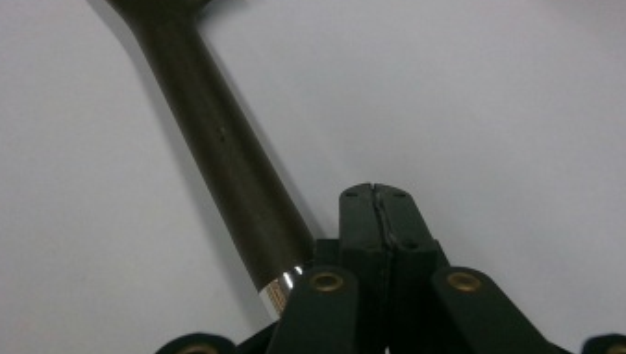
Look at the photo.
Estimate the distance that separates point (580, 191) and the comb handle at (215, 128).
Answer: Roughly 0.12 meters
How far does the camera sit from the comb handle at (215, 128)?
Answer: Roughly 0.11 meters
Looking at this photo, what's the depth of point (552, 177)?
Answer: Roughly 0.13 meters
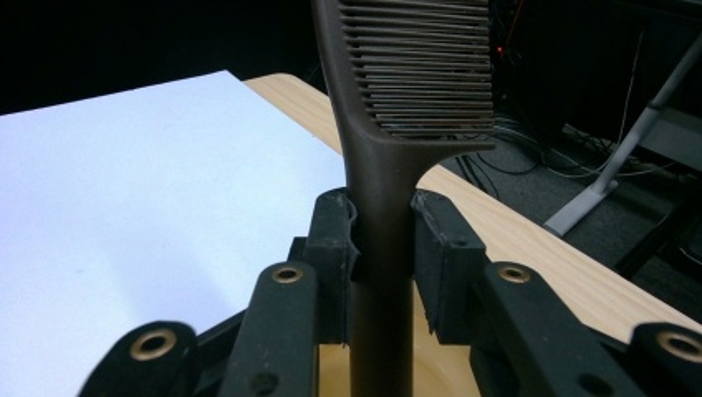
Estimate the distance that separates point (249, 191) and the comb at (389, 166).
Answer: Roughly 0.24 meters
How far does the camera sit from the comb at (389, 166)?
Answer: Roughly 0.10 meters
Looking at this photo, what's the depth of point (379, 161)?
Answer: Roughly 0.10 meters
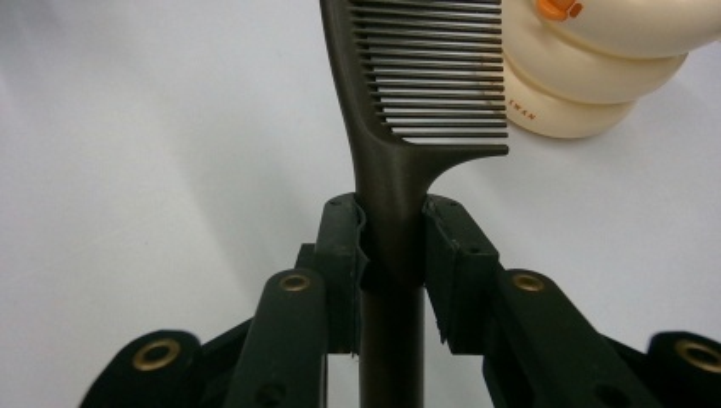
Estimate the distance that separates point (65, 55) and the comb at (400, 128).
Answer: Roughly 0.26 meters
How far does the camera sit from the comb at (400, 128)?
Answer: Roughly 0.09 meters
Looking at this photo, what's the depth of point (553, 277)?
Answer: Roughly 0.20 meters
